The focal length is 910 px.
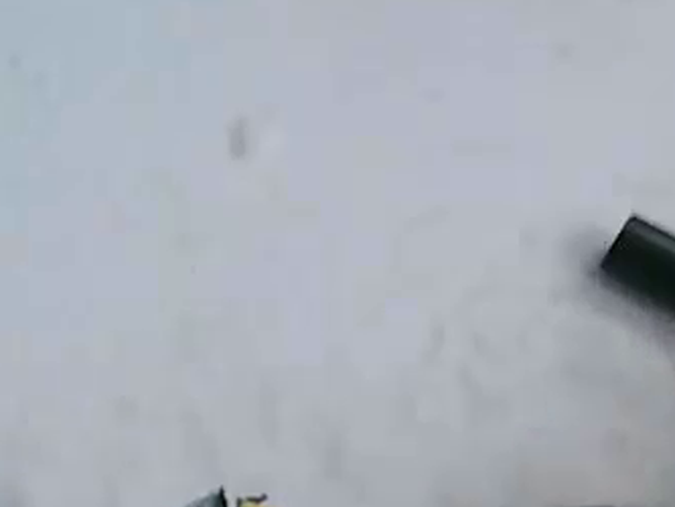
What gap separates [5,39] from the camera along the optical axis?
307 millimetres

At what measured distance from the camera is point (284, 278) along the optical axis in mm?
261

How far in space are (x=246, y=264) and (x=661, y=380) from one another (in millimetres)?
118

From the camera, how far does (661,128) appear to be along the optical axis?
29.8 centimetres

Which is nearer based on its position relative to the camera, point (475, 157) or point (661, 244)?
point (661, 244)

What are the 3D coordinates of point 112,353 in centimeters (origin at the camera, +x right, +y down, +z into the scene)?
(-6.2, 2.7, 24.6)

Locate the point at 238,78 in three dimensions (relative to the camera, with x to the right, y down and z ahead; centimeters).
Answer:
(-3.2, -5.7, 30.2)

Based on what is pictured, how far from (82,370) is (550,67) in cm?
17.9

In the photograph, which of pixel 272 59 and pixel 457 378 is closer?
pixel 457 378

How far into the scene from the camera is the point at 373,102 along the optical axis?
0.982 feet

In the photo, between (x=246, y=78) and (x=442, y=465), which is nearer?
(x=442, y=465)

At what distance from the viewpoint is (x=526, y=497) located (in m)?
0.229

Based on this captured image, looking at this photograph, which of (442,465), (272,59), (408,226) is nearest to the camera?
(442,465)

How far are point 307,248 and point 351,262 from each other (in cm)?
1.4

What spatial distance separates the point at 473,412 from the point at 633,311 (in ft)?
0.185

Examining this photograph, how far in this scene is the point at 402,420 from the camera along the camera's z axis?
0.239m

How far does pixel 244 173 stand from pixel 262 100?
0.030 metres

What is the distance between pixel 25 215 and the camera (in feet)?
0.882

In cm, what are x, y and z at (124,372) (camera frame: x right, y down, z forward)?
(-5.8, 3.2, 24.3)

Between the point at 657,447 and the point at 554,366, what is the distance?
0.108 feet

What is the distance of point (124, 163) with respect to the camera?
11.07 inches

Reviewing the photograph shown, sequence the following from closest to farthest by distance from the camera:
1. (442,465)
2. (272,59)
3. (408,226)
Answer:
(442,465) < (408,226) < (272,59)

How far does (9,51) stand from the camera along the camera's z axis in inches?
11.97
